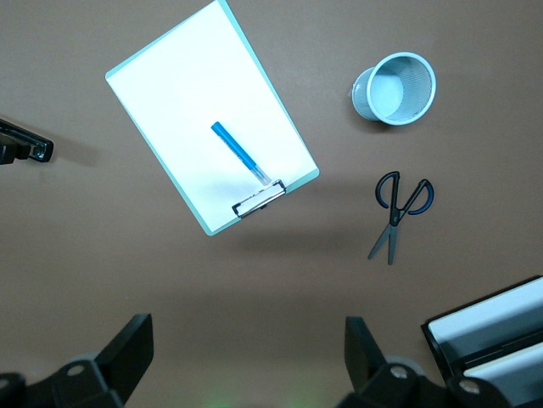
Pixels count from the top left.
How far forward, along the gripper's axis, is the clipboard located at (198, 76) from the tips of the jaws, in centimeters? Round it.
38cm

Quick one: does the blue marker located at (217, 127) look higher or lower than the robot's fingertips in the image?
higher

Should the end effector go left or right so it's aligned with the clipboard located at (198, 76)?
left

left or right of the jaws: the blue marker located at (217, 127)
left

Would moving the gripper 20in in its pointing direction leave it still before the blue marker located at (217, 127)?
no

